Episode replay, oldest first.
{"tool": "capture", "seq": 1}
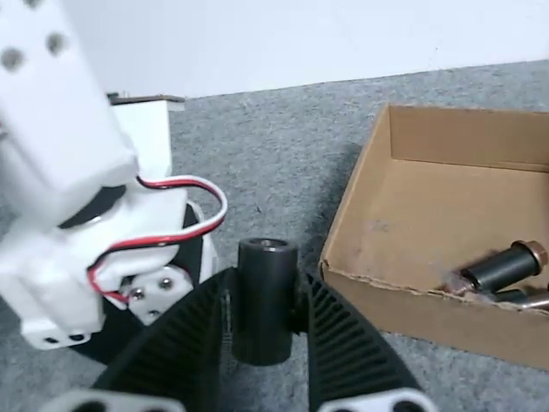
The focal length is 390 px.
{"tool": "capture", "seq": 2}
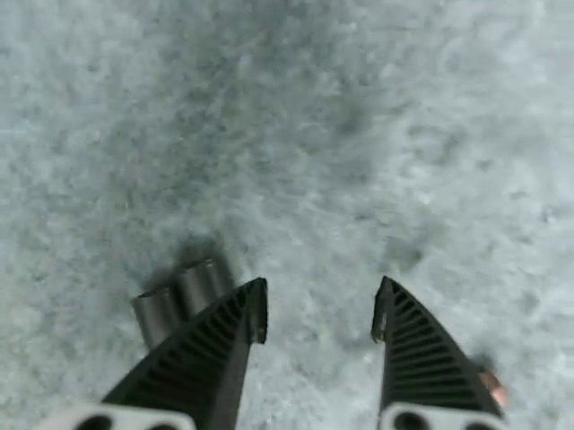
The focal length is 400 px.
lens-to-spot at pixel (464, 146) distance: 175 mm.
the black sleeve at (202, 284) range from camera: 152 mm.
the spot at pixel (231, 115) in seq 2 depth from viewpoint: 162 mm.
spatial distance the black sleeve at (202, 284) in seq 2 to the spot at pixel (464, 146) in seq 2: 124 mm.
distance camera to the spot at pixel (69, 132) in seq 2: 154 mm.
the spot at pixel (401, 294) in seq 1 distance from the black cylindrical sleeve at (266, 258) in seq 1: 89 mm.
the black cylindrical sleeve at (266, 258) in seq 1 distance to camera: 118 mm.
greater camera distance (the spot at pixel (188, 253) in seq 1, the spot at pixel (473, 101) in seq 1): The spot at pixel (473, 101) in seq 1.
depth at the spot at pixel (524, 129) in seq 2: 179 mm.
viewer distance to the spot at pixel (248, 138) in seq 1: 378 mm.
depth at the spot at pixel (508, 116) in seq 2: 177 mm.
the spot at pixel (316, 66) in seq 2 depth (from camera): 166 mm.
